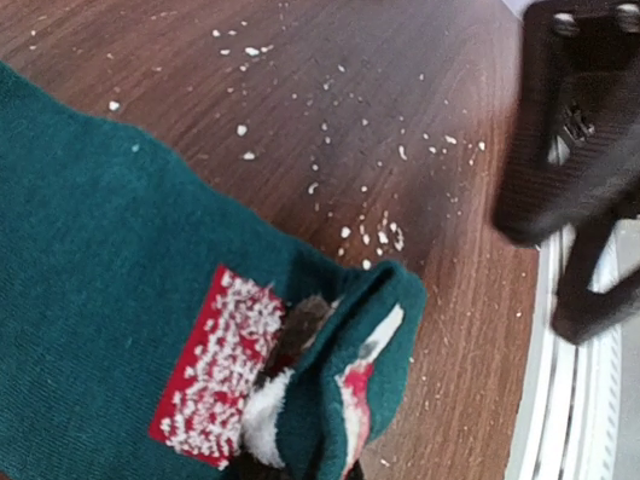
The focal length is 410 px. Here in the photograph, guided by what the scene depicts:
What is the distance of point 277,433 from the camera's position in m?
0.078

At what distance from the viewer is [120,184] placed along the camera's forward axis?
85 mm

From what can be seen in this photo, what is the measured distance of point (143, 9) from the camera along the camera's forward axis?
0.122 meters

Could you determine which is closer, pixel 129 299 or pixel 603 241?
pixel 129 299

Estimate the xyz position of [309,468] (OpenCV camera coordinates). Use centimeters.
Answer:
(-0.2, 4.5, 7.1)

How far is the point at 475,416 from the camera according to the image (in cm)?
14.2

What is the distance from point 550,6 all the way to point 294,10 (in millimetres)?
116

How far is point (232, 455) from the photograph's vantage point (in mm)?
78

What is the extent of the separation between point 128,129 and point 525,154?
97 mm

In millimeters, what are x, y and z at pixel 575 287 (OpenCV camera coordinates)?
(70, 12, 96)

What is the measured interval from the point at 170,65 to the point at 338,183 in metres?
0.071

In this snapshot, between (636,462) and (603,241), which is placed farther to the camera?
(636,462)

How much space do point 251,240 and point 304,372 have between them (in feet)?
0.118

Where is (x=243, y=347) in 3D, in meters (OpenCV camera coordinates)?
(-0.017, 0.024, 0.087)

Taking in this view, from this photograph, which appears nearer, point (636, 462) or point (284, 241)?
point (284, 241)

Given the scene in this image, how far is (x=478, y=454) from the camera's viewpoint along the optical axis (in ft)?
0.448

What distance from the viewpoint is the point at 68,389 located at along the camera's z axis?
6.5cm

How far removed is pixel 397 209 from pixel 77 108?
0.118 m

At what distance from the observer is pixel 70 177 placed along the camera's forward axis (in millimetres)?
79

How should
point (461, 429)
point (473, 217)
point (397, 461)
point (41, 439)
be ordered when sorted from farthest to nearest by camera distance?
point (473, 217) → point (461, 429) → point (397, 461) → point (41, 439)

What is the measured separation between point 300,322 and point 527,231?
0.056m

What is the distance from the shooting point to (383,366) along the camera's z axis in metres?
0.094

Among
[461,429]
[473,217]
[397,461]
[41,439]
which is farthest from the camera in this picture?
[473,217]
